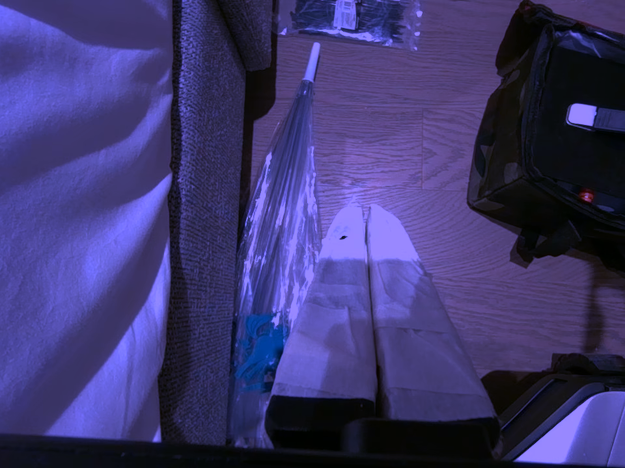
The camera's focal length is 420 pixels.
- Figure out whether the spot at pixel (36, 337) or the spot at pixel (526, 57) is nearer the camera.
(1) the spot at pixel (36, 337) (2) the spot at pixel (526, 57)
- (1) the spot at pixel (36, 337)
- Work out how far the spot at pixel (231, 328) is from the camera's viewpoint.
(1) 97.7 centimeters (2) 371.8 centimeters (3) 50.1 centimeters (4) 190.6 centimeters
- (3) 50.1 centimeters
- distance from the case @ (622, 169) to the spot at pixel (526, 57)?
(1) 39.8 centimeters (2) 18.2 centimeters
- (2) 18.2 centimeters
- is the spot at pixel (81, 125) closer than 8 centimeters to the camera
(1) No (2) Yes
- (1) No
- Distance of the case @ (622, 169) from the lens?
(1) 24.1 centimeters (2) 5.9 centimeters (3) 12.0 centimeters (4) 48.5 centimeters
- (4) 48.5 centimeters
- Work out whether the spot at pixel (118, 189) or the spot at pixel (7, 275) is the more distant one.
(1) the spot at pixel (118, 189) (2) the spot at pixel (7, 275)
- (1) the spot at pixel (118, 189)
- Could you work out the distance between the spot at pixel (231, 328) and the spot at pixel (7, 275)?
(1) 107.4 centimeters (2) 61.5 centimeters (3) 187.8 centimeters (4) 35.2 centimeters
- (4) 35.2 centimeters
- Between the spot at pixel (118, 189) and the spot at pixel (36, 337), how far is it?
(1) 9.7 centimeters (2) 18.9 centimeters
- (1) 9.7 centimeters
